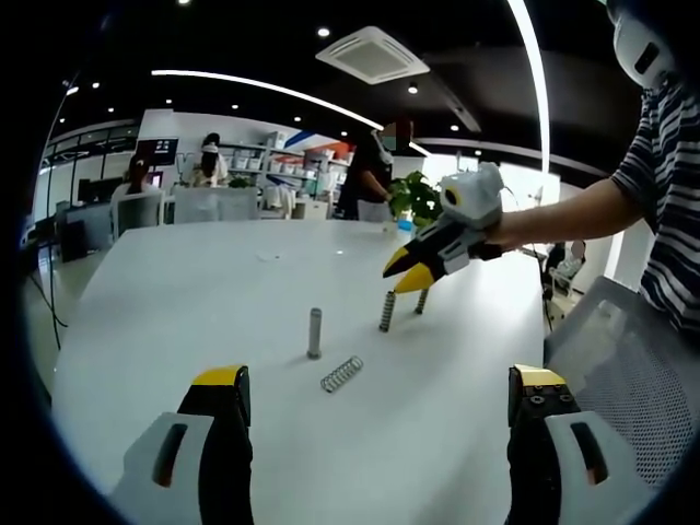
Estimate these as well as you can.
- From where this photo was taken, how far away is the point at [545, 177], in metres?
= 3.06
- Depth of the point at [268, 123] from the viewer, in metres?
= 3.74
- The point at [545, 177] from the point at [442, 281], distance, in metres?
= 4.21
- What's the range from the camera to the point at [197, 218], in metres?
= 0.87
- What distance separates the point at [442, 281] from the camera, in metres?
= 0.59
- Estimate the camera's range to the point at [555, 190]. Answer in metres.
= 3.07
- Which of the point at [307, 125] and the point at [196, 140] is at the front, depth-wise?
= point at [196, 140]
